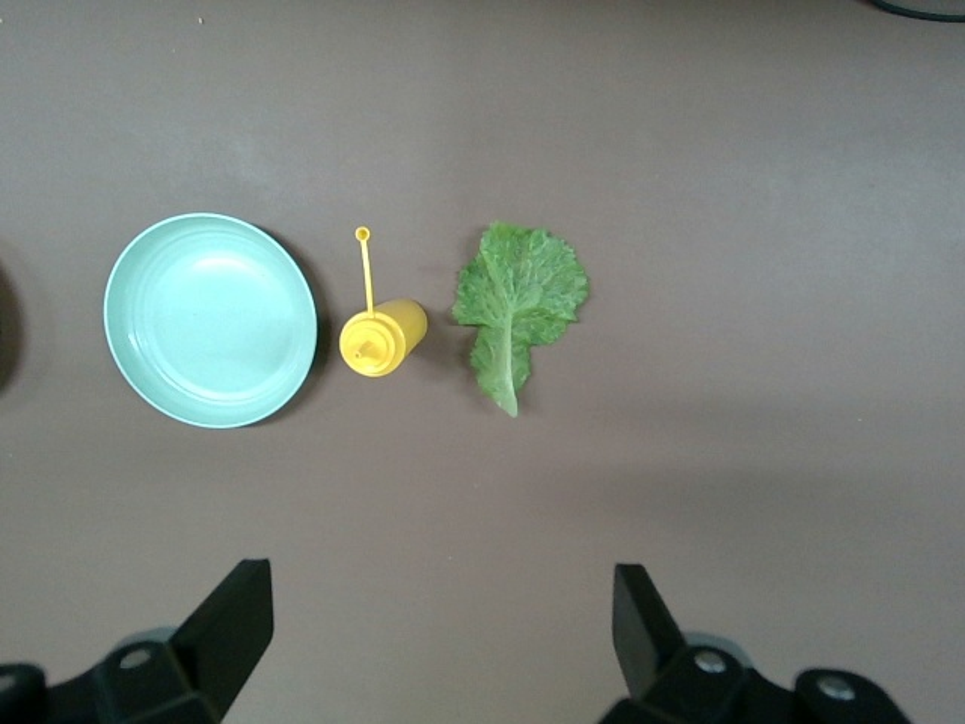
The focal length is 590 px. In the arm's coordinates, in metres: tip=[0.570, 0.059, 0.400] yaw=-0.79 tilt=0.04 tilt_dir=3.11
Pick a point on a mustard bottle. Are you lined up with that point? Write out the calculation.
Mustard bottle: pixel (380, 335)
Spot straight below the gripper: (482, 370)
Offset right in the picture ≈ -0.067 m
Offset up in the picture ≈ 0.045 m
Picture right, in the arm's axes = (cos(yaw), sin(yaw)) = (cos(-0.79), sin(-0.79)) = (0.704, -0.710)
Picture up, in the arm's axes = (-sin(yaw), cos(yaw)) = (0.710, 0.704)
Move = offset right × picture right + offset up × picture up = -0.067 × (0.704, -0.710) + 0.045 × (0.710, 0.704) = (-0.015, 0.079) m
Target = tip + move = (0.570, 0.059) + (-0.015, 0.079) = (0.555, 0.138) m
Length of the move = √((-0.015)² + 0.079²) = 0.080 m
Lined up (within 0.02 m)? 0.080 ≥ 0.02, so no
